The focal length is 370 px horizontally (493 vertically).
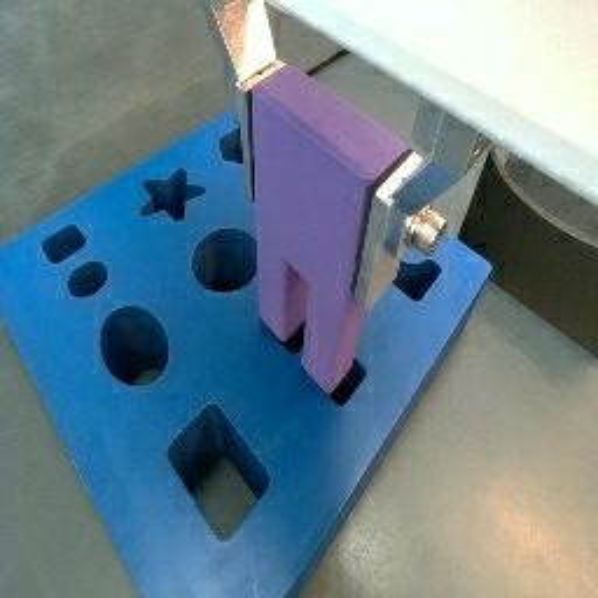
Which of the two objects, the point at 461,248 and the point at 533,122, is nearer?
the point at 533,122

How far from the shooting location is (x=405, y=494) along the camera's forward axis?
207 millimetres

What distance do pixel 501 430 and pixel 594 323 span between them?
0.309 ft

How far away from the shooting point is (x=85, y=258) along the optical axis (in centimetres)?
22.3

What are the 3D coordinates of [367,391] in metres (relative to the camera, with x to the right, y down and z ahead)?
(0.038, 0.034, 0.183)

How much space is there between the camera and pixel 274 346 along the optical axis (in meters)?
0.195

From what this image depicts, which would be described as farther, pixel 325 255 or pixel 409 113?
pixel 409 113

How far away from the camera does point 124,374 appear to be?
225 mm

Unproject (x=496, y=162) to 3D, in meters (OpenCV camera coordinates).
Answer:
(0.144, -0.074, 0.256)

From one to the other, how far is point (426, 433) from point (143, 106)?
31.9cm

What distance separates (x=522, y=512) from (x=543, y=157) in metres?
0.196

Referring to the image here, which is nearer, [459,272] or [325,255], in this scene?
[325,255]

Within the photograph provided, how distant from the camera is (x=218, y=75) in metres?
0.388

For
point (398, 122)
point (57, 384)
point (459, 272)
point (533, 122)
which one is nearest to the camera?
point (533, 122)

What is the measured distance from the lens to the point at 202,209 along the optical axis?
0.250 meters

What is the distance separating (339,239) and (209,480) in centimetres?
13.7

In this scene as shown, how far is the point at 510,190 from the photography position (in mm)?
253

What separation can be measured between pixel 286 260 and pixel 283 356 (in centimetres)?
4.6

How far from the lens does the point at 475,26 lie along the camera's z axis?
2.62 inches

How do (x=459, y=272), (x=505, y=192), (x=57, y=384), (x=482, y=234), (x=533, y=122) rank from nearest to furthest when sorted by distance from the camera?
(x=533, y=122) < (x=57, y=384) < (x=459, y=272) < (x=505, y=192) < (x=482, y=234)

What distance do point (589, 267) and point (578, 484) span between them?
0.104m

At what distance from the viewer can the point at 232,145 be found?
0.308 metres

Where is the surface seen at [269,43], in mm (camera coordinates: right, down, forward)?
(-8, -73, 138)
